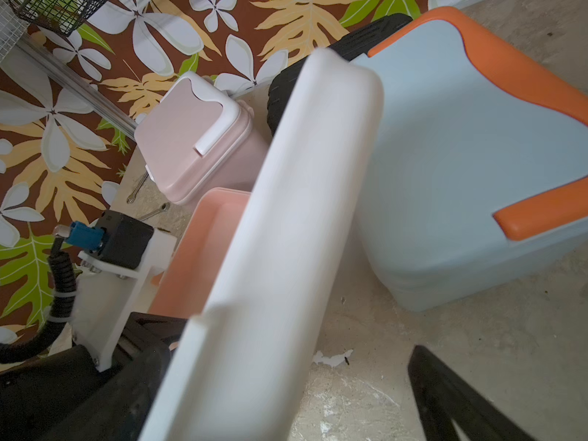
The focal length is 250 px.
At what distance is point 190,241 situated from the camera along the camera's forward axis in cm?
30.8

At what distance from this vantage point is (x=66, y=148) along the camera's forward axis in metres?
0.65

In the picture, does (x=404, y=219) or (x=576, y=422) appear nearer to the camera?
(x=404, y=219)

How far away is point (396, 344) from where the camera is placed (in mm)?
278

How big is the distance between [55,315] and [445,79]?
0.31 meters

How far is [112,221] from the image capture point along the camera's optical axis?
160 mm

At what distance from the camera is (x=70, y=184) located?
0.66 metres

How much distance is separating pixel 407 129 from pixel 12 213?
2.721 feet

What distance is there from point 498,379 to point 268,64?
0.65m

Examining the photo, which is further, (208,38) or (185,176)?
(208,38)

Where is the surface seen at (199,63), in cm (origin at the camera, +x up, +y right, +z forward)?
(36.4, -23.6, 60.5)

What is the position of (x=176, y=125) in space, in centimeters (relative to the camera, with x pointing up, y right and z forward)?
(13.3, -17.6, 36.2)

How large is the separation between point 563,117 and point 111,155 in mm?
968

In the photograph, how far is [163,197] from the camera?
1.921ft

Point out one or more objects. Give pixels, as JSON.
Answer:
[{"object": "lid", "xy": [296, 190]}]

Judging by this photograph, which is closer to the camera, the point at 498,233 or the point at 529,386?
the point at 498,233

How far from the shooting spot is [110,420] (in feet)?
0.22

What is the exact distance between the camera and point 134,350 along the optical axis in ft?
0.53
